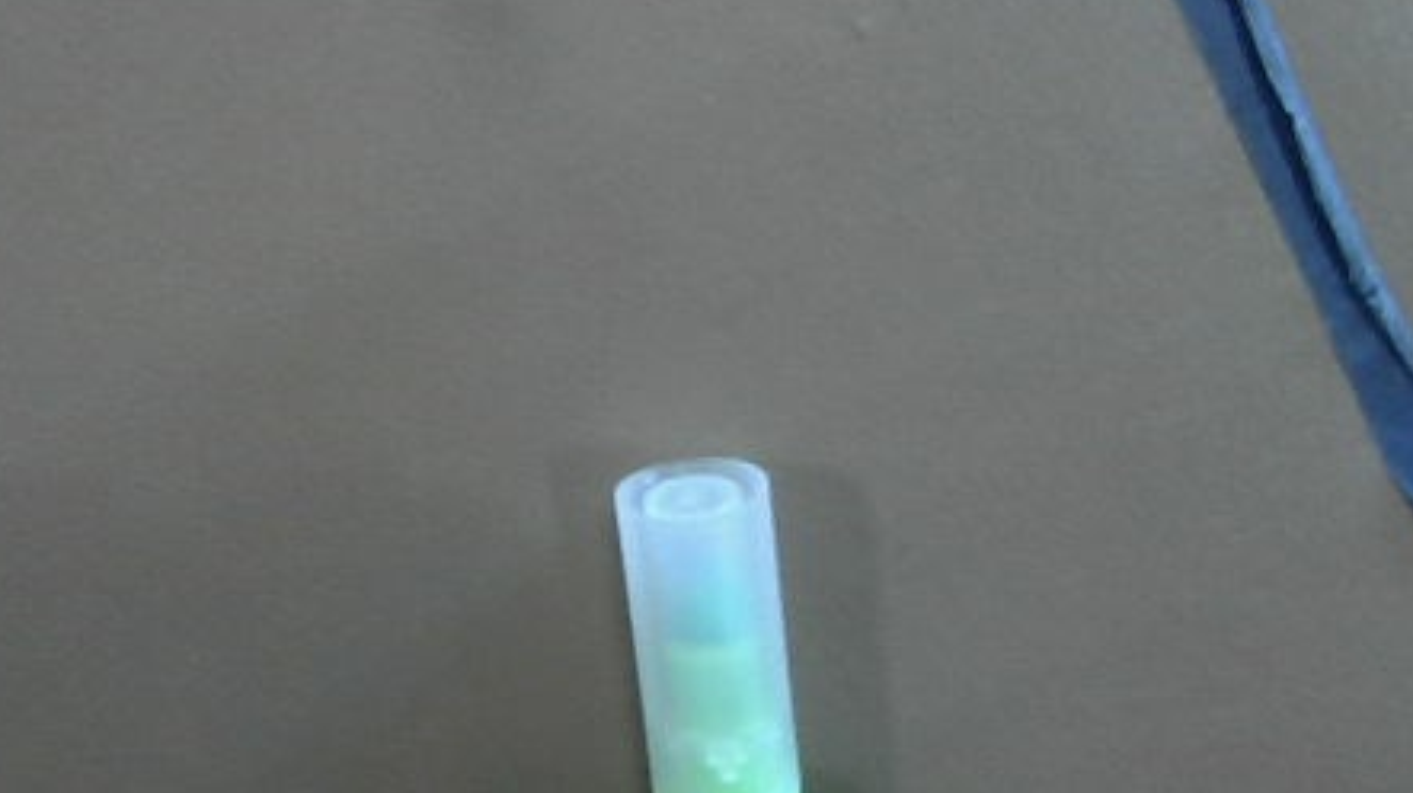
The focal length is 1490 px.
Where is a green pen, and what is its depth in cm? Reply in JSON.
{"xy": [692, 519], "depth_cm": 15.0}
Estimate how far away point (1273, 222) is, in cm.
15.2
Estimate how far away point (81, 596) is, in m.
0.159
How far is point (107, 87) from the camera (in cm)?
14.8
